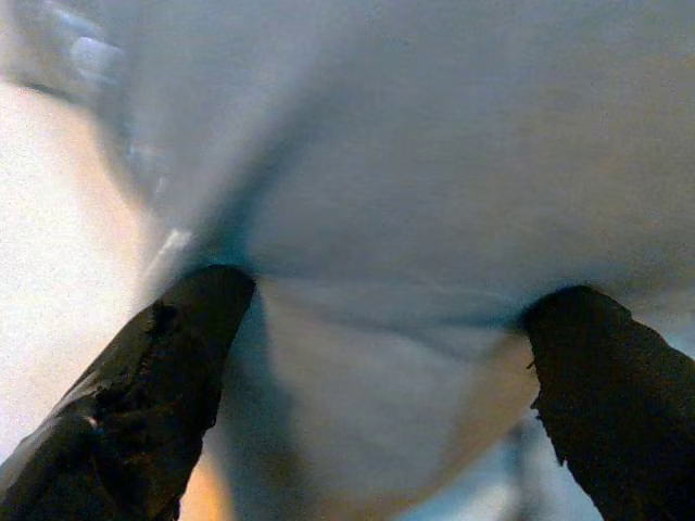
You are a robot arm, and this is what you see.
Which is the more distant of pixel (467, 89) and pixel (297, 286)?
Pixel (297, 286)
How much distance lies between pixel (601, 281) and pixel (231, 141), point to point?
8.0 cm
Please report the distance between the lens and pixel (356, 75).
7.2 cm
